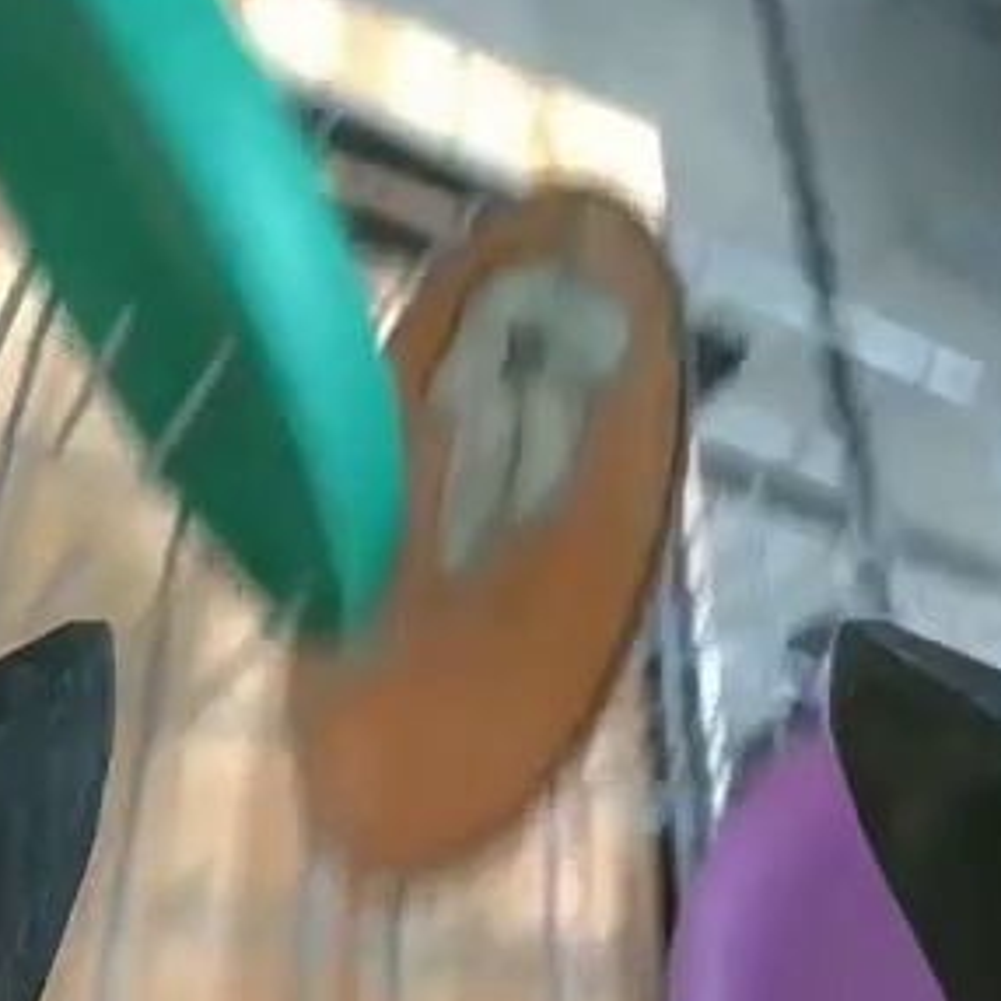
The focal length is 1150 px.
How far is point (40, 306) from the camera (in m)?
0.468
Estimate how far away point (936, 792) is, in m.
0.090
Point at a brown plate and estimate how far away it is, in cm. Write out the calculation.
Position in the image: (446, 712)
Edge pixels: (397, 870), (602, 197)
Span in the image = sqrt((602 - 397)^2 + (870 - 197)^2) = 704 px
Real span: about 19.5 cm
Depth = focal length * real span / span in the image = 1150 * 19.5 / 704 = 31.9 cm
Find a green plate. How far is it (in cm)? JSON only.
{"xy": [124, 120], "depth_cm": 20.1}
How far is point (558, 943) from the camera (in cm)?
42.7
